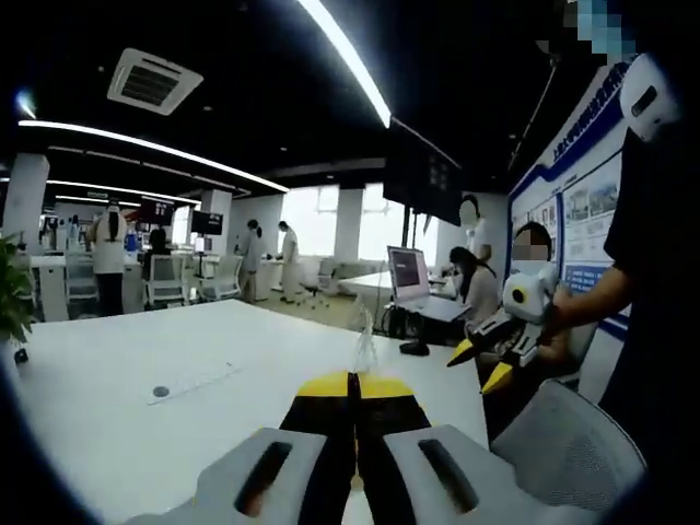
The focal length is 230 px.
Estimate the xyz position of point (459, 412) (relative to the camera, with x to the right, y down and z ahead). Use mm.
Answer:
(219, 311, 368)

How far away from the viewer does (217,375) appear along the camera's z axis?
42.3 centimetres

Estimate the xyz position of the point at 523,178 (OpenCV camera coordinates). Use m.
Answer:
(2.690, -1.328, 2.781)

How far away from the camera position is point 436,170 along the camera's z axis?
38.12 inches

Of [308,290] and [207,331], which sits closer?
[207,331]

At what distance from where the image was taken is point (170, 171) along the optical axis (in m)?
3.75

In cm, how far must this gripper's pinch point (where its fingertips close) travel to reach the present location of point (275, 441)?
7.9

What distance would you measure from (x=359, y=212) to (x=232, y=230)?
386.2cm

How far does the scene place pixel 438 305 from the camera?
94.8 centimetres

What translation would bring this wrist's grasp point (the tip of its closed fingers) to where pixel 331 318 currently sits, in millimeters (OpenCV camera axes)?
(-340, 816, 3350)

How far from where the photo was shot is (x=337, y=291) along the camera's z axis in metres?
4.81

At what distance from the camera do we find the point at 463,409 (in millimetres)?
376

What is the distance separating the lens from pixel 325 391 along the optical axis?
84 mm

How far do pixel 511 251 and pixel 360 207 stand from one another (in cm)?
340.3

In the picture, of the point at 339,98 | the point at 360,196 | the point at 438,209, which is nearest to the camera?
the point at 438,209

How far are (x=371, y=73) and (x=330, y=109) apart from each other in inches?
46.02

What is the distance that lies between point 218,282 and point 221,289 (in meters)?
0.09

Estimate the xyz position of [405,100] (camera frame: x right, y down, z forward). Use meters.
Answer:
(0.569, -1.810, 2.078)

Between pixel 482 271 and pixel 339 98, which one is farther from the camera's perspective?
pixel 339 98

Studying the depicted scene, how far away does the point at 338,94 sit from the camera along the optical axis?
6.969 ft

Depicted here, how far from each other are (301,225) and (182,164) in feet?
11.17

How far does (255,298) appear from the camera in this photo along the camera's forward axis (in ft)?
12.60

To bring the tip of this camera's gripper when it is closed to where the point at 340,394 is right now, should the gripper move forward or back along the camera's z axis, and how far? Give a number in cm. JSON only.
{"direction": "back", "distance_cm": 4.3}

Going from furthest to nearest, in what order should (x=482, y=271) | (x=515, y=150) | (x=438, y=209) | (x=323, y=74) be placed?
(x=515, y=150) → (x=323, y=74) → (x=482, y=271) → (x=438, y=209)

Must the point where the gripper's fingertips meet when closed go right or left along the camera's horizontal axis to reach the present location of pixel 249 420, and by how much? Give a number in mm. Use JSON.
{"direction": "left", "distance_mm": 182}

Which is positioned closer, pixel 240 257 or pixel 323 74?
pixel 323 74

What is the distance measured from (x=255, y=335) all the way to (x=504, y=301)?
2.408 ft
